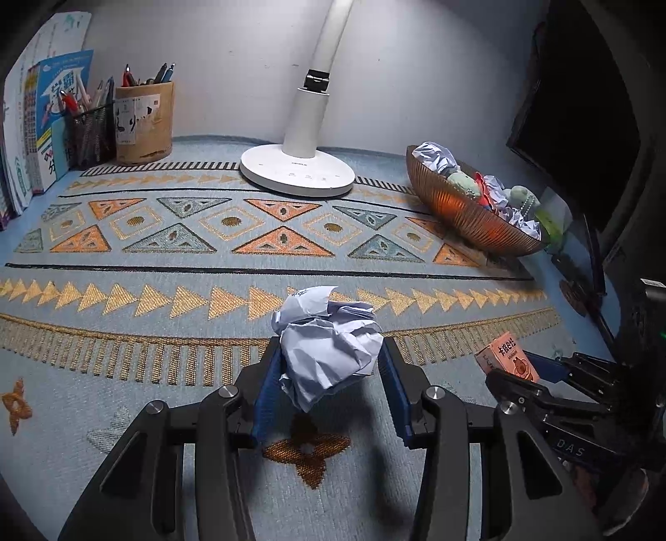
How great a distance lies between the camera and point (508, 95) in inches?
13.80

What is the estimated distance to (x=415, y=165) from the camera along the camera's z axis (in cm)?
29.5

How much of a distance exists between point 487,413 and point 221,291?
165 millimetres

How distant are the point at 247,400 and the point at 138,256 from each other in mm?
167

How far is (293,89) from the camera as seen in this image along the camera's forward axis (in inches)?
12.77

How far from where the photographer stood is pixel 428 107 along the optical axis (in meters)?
0.38

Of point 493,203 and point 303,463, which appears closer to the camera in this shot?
point 303,463

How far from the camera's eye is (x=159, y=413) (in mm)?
61

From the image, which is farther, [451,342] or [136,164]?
[136,164]

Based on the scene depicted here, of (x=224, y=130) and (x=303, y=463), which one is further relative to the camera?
(x=224, y=130)

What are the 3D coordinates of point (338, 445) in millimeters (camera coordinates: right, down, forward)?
(4, 88, 113)

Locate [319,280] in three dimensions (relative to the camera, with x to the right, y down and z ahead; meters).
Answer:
(-0.008, 0.002, 0.197)

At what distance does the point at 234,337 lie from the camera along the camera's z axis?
0.472 feet

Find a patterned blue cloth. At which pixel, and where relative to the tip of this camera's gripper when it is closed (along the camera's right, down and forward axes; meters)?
(167, 291), offset (-0.112, -0.025, 0.020)

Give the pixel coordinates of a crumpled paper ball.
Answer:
(329, 350)

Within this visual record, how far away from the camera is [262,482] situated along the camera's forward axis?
8.9 centimetres

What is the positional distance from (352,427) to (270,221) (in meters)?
0.19

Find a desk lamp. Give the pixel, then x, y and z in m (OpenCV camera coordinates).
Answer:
(297, 166), at (-0.042, -0.145, 0.309)

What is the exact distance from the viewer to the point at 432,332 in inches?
7.36

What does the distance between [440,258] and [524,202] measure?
0.19 metres
